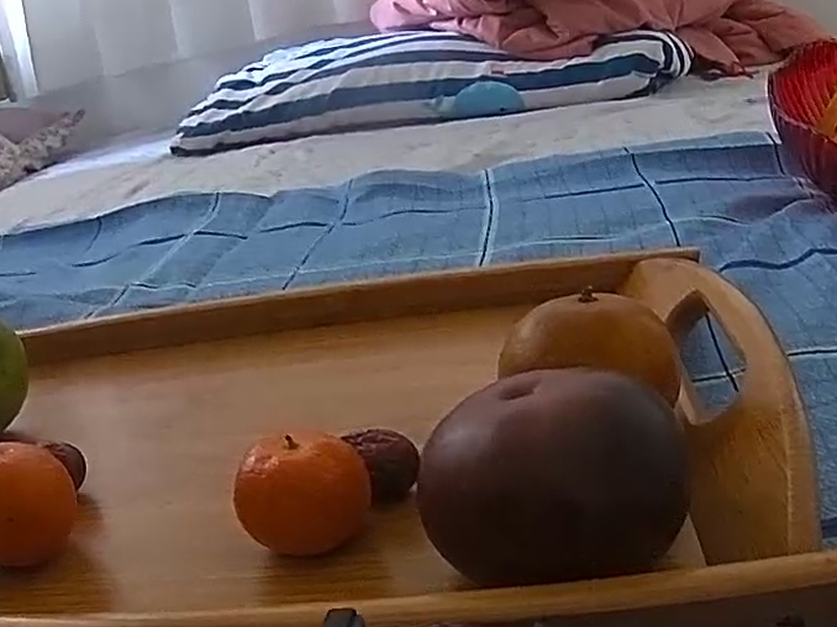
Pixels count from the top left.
[request] If things can only be pushed rightward in the camera's view, which of the dark fruit near (559, 472) or the small orange fruit near (306, 483) should be pushed to widen the gap between them?
1. the dark fruit
2. the small orange fruit
[reply] 1
[request] If a tool must reach the small orange fruit near (306, 483) from the side not facing the dark fruit near (559, 472), is that left or right, from the camera's view?
1. left
2. right
[reply] 1
